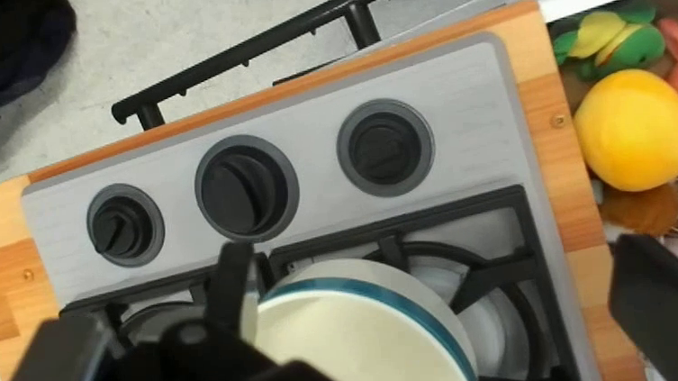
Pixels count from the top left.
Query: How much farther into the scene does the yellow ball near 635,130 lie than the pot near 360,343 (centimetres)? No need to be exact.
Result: Subtracting the depth of the pot near 360,343 from that of the yellow ball near 635,130 gives 7 cm.
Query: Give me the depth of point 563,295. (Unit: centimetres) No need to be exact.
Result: In camera coordinates, point 563,295 has a depth of 32 cm.
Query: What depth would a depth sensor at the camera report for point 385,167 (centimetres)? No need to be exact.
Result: The distance between the lens and point 385,167 is 33 cm.
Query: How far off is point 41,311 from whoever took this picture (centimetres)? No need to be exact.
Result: Point 41,311 lies at roughly 42 cm from the camera.
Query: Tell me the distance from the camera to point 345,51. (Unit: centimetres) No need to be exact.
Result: Measured from the camera, point 345,51 is 87 cm away.
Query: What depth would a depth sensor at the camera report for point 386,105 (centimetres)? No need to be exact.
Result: The scene depth at point 386,105 is 32 cm.
